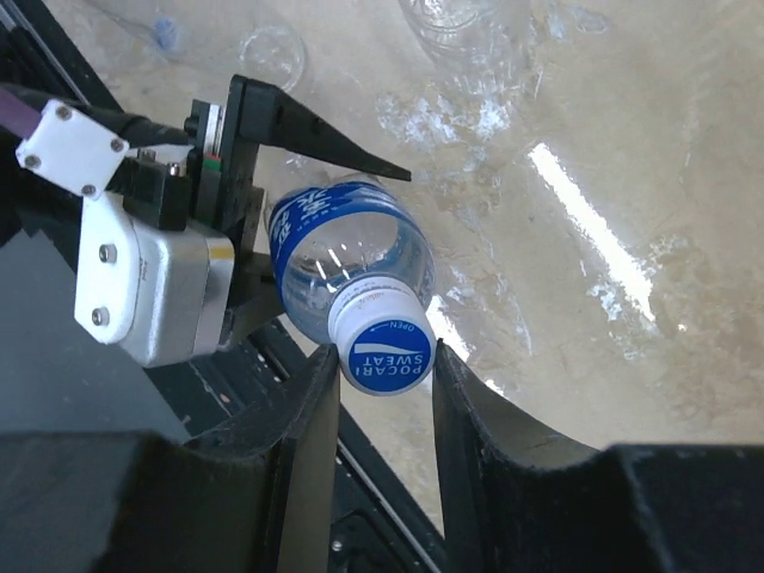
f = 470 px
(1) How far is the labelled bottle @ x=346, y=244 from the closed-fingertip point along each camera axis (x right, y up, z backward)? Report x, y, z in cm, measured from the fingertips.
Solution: [-1.5, 3.6, -2.1]
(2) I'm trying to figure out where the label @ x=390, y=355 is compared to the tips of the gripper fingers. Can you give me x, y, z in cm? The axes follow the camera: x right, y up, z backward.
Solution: [0.1, 0.1, 1.6]
